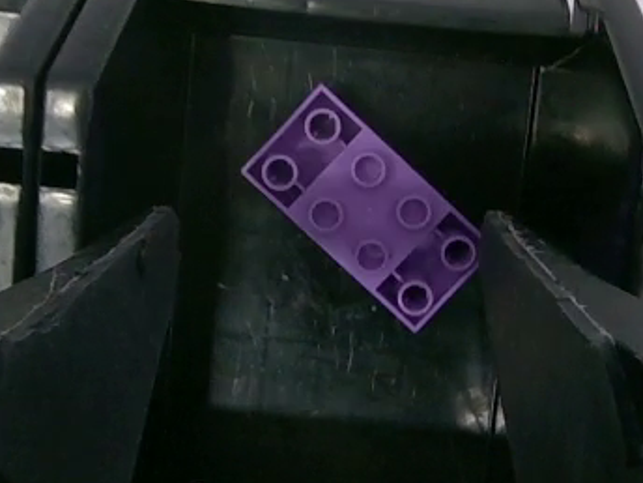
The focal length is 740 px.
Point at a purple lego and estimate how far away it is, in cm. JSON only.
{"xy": [326, 169], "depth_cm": 19.1}
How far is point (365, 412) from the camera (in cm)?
22.1
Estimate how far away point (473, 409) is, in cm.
22.0
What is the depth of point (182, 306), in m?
0.217
